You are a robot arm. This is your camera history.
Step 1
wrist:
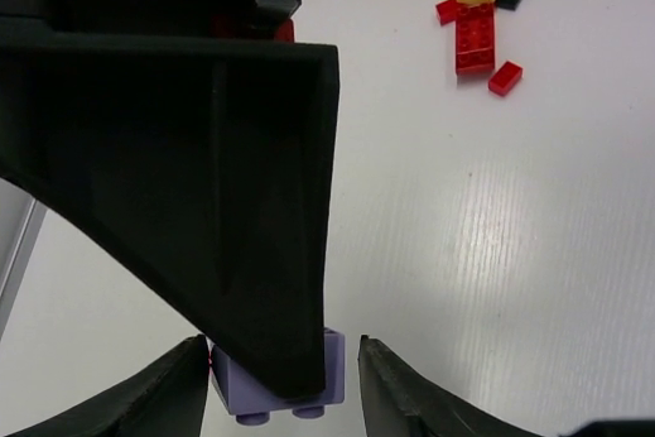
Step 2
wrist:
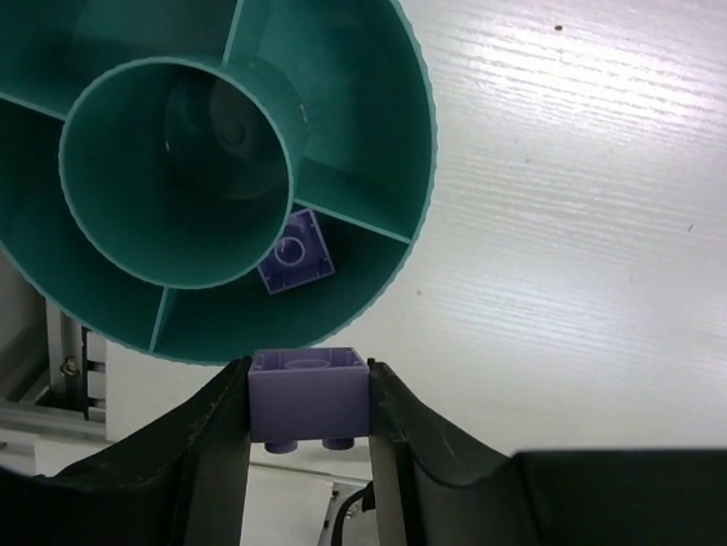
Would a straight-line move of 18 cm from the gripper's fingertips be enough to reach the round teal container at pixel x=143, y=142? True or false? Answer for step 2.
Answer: true
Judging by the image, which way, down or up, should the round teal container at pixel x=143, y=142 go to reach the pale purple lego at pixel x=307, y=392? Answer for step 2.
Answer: down
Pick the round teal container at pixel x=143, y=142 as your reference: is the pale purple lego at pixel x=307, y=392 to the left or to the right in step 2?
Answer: right
